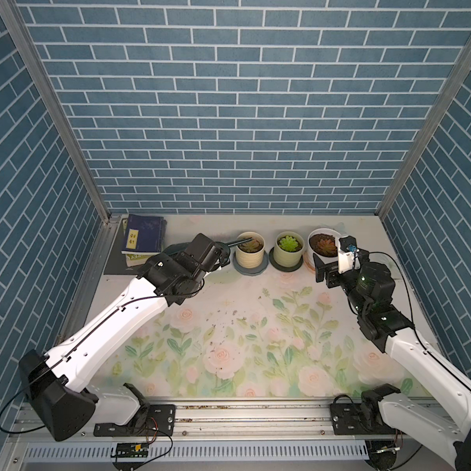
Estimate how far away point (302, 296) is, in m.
0.994
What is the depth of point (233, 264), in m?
1.060
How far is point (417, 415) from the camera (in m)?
0.561
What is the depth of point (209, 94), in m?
0.884
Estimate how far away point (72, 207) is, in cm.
102.8
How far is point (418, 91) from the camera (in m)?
0.880
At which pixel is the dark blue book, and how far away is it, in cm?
(138, 225), 108.7 cm
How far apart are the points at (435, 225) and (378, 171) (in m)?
0.293
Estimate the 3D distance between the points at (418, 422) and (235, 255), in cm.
67.5
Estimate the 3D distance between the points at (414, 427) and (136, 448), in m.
0.635
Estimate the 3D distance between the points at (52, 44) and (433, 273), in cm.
133.4
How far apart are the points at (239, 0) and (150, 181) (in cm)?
65.4
